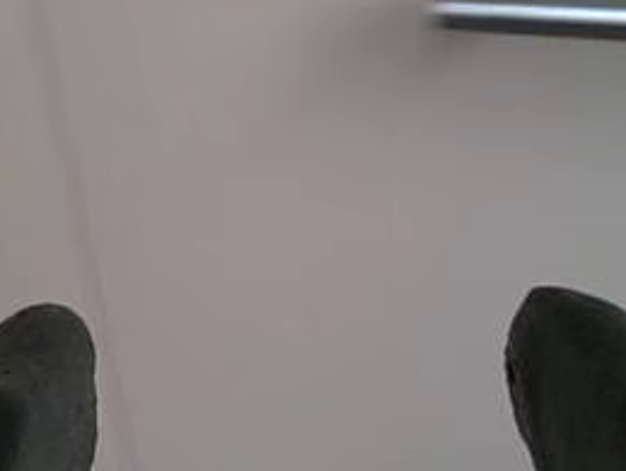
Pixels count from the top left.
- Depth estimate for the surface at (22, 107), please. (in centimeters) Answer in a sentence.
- Relative to the camera, the surface at (22, 107) sits at a depth of 32.7 cm.
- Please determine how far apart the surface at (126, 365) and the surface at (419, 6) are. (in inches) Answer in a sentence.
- Measured point to point, the surface at (126, 365) and the surface at (419, 6) are 8.2 in apart.
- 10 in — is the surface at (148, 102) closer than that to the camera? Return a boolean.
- False
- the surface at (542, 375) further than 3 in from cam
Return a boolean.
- True
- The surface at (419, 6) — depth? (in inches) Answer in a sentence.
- The surface at (419, 6) has a depth from the camera of 10.9 in.
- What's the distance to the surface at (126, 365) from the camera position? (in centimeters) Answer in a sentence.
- The surface at (126, 365) appears at a camera distance of 40.9 cm.
